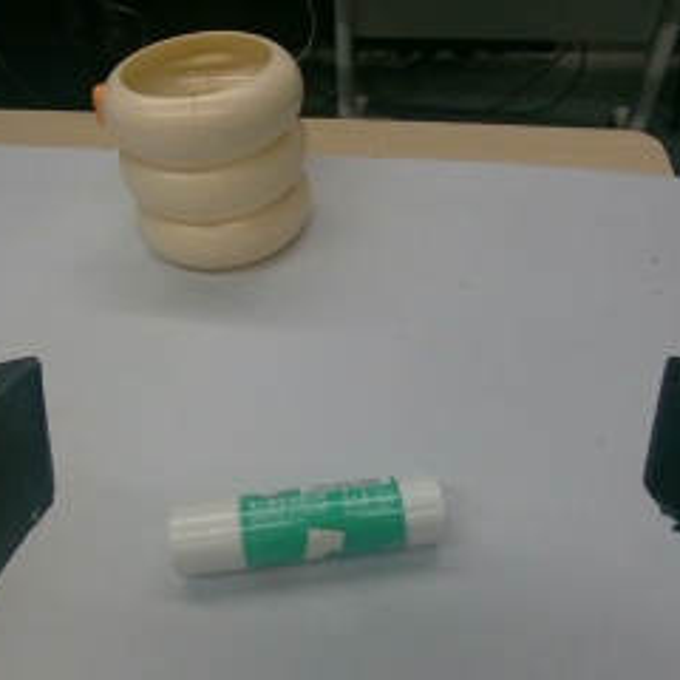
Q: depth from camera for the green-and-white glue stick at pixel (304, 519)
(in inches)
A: 8 in
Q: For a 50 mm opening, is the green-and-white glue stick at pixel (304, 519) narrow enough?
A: yes
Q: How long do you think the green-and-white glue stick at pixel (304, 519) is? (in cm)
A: 10 cm
